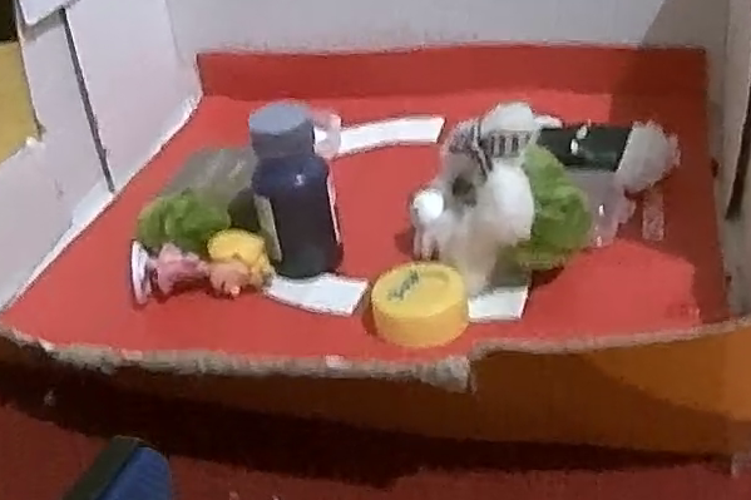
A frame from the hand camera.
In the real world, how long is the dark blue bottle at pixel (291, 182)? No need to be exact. ~60 mm.
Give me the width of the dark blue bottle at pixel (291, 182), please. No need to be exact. ~25 mm.
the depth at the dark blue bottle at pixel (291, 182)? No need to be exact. ~246 mm.
